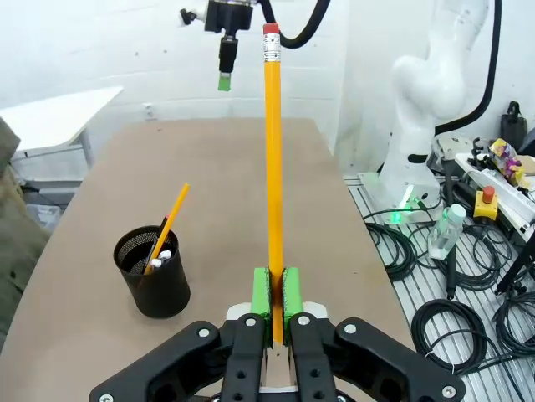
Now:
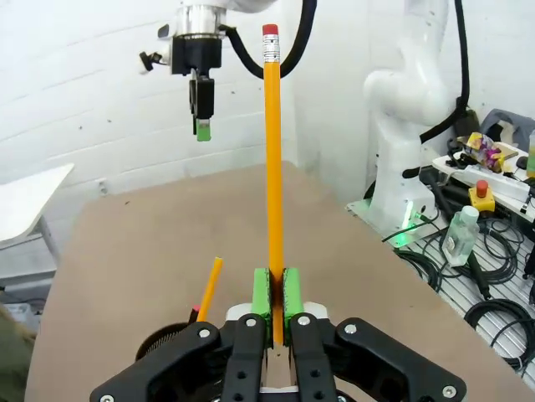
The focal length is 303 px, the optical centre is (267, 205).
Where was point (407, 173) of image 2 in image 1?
[413, 158]
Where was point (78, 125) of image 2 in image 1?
[134, 51]
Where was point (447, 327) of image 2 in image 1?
[377, 302]
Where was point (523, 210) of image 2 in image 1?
[523, 229]
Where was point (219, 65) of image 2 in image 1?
[247, 28]
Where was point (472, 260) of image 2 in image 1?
[451, 258]
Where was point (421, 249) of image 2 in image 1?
[409, 233]
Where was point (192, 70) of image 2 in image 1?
[223, 30]
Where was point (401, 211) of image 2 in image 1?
[401, 192]
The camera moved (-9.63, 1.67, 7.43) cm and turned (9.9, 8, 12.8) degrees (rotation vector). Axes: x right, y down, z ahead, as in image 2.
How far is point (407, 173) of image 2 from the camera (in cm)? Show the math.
Match in image 1: (413, 158)
Lens distortion: too large to triangulate
Estimated depth ~ 68.0 cm
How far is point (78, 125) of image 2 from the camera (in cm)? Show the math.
Match in image 1: (134, 51)
Lens distortion: too large to triangulate
Estimated depth ~ 144.8 cm
